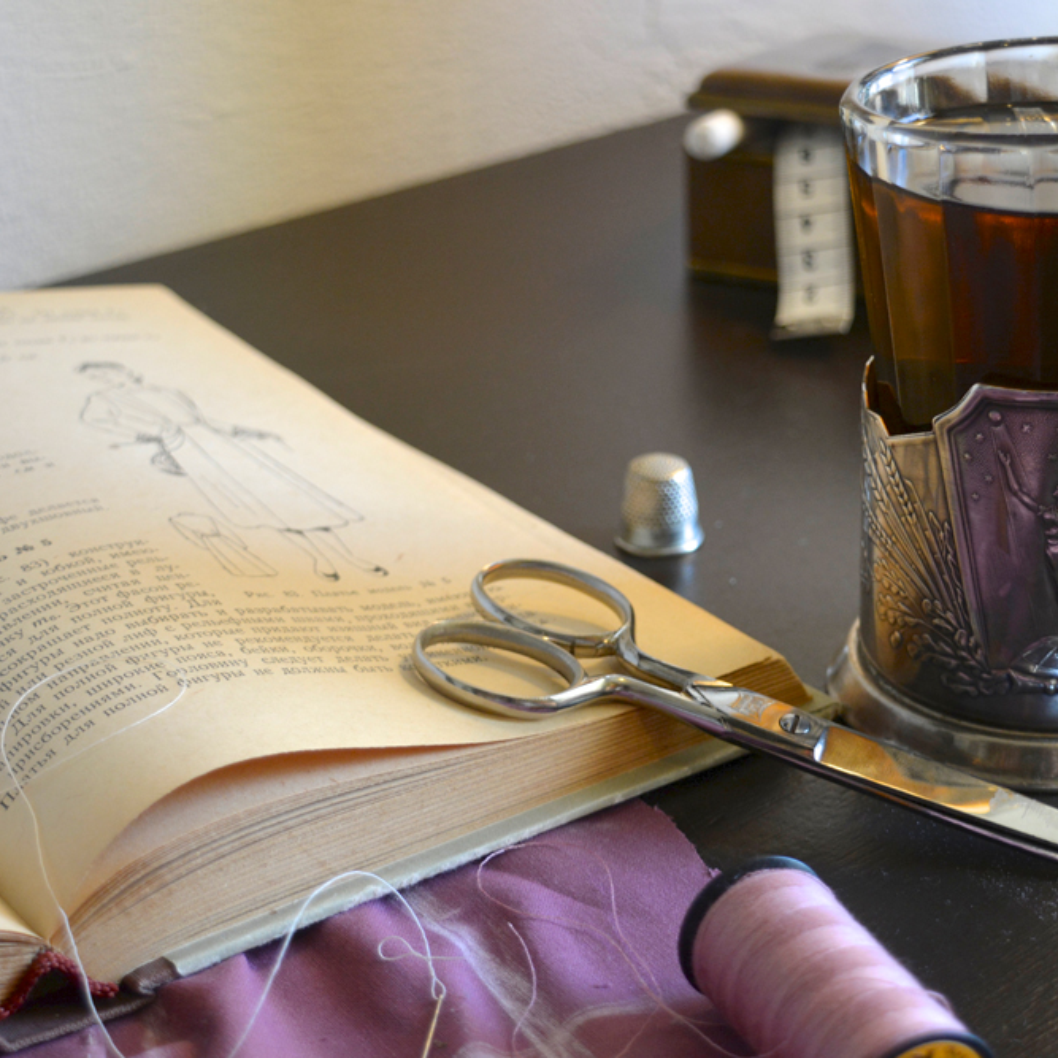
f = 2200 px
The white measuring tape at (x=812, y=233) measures two centimetres across.
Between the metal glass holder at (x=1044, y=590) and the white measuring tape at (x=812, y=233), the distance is twenty-three centimetres.
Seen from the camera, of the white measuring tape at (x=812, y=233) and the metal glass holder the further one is the white measuring tape.
